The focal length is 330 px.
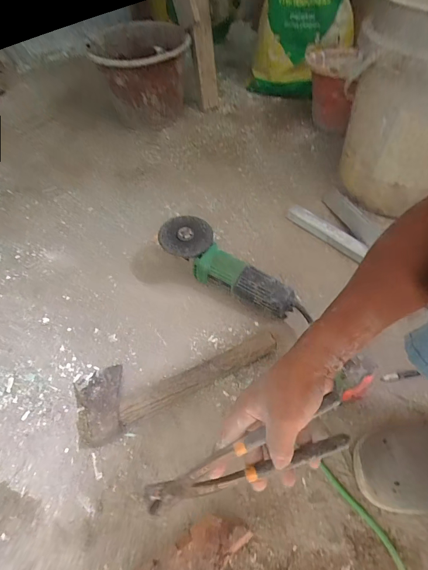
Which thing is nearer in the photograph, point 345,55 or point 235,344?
point 235,344

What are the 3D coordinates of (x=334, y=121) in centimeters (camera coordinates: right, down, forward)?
(33.9, -46.3, 92.9)

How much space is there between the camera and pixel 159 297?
61.5 cm

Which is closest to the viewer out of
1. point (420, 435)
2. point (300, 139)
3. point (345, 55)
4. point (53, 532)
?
point (53, 532)

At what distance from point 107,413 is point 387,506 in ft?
1.242

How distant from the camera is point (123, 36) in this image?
0.862m

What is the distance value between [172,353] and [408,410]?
37.0 centimetres

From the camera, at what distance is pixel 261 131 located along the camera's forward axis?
3.082 feet

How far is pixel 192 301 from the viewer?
0.608 meters

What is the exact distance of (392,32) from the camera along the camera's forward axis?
481 millimetres

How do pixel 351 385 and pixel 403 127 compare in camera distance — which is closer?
pixel 351 385

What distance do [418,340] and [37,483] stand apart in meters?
0.478

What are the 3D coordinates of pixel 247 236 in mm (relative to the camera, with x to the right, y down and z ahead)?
(72, -106, 718)

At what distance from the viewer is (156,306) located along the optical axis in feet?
1.978

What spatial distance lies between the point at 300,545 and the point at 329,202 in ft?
2.067

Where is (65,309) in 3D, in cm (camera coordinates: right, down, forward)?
(-27.0, 4.4, 59.9)

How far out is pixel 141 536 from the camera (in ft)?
1.305

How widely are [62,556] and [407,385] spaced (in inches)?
20.44

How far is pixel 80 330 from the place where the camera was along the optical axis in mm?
573

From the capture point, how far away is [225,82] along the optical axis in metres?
1.052

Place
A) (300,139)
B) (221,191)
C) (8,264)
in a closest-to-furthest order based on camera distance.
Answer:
1. (8,264)
2. (221,191)
3. (300,139)

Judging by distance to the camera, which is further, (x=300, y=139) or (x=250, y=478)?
(x=300, y=139)

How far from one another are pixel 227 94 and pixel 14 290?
856mm
